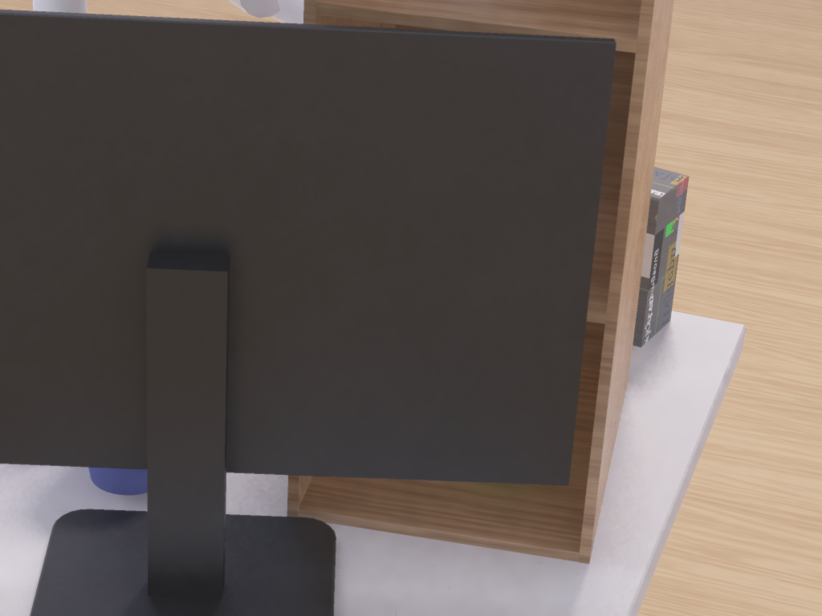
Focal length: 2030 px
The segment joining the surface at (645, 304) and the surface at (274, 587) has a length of two feet.
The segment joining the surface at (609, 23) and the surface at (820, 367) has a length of six feet.
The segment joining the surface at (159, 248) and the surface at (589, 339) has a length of two feet.
